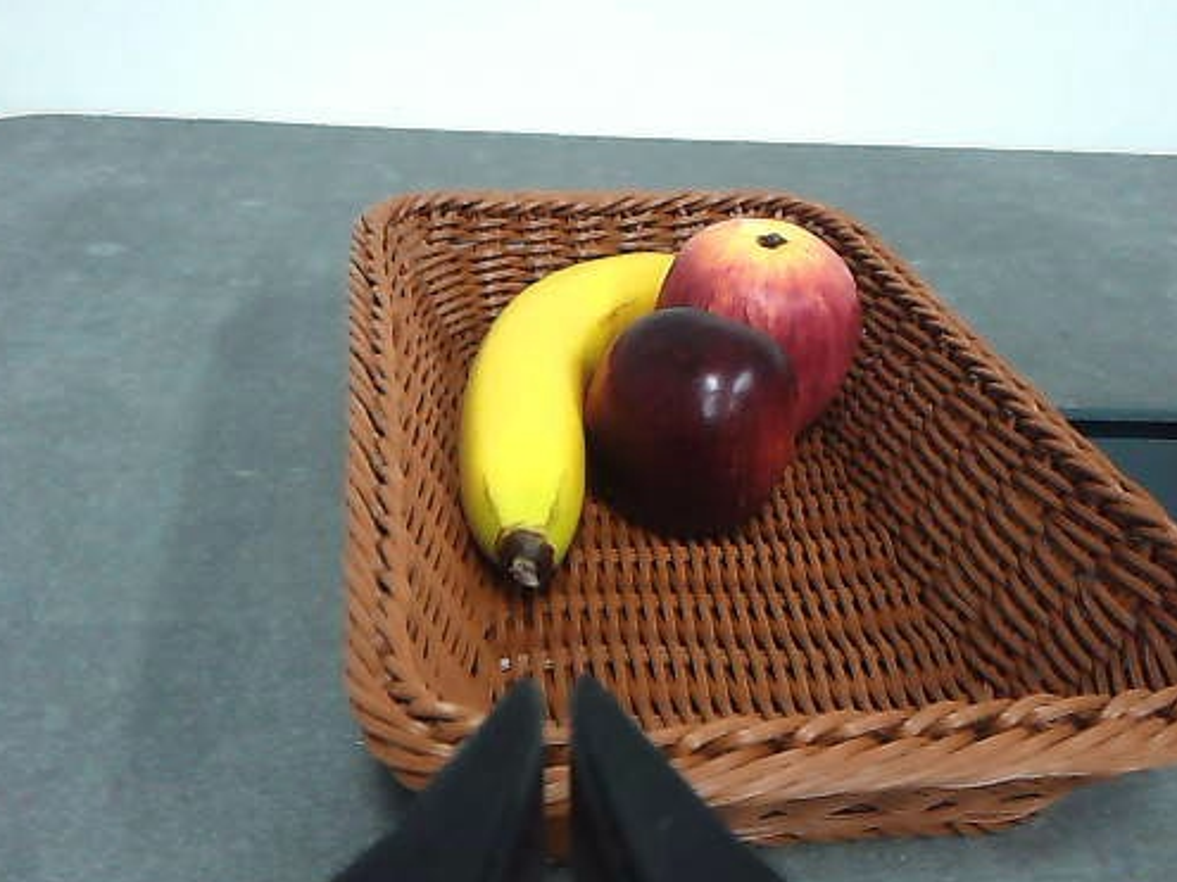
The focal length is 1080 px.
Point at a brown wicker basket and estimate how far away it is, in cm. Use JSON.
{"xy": [959, 626], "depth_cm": 30.2}
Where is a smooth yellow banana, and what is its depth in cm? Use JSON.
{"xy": [548, 341], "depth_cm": 35.1}
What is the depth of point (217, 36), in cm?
68.1
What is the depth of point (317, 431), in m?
0.39
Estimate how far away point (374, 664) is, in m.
0.21
